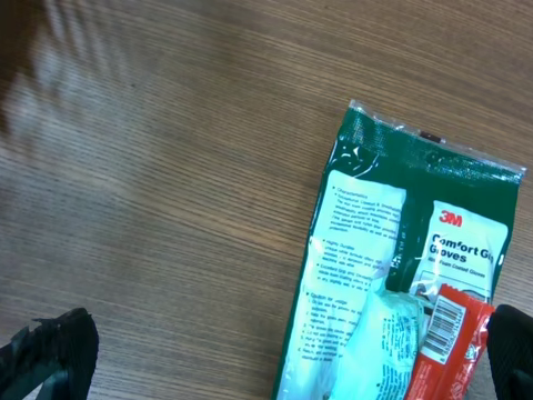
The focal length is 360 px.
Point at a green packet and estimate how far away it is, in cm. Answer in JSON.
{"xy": [414, 217], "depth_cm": 23.1}
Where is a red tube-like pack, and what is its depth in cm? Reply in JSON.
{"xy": [456, 338], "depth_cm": 18.8}
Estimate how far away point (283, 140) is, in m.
0.238
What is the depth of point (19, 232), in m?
0.208
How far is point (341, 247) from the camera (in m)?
0.222
